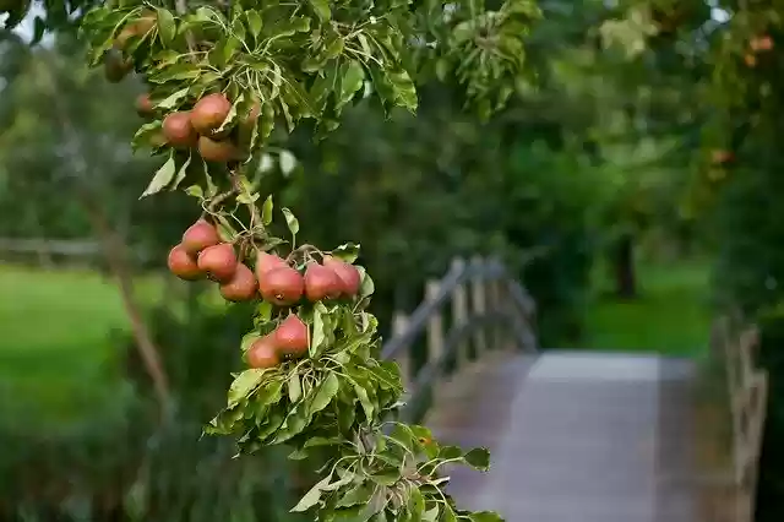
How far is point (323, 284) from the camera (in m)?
3.369
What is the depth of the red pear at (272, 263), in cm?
337.9
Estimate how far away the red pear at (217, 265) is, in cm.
338.1
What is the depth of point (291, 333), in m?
3.349
